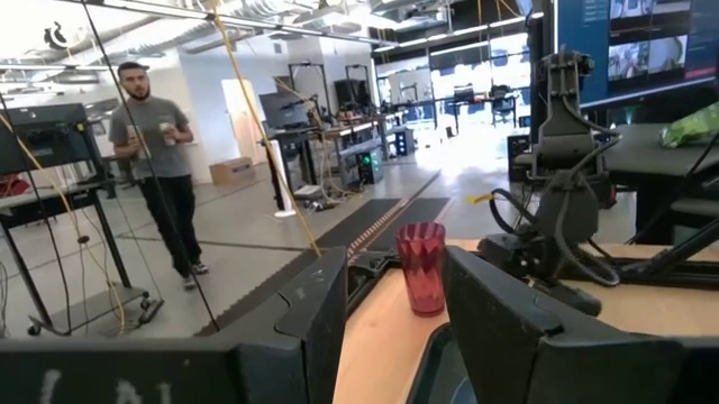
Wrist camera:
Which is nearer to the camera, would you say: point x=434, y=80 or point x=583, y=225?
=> point x=583, y=225
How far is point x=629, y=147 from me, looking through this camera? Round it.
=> about 1.03 meters
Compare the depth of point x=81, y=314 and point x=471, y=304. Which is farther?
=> point x=81, y=314
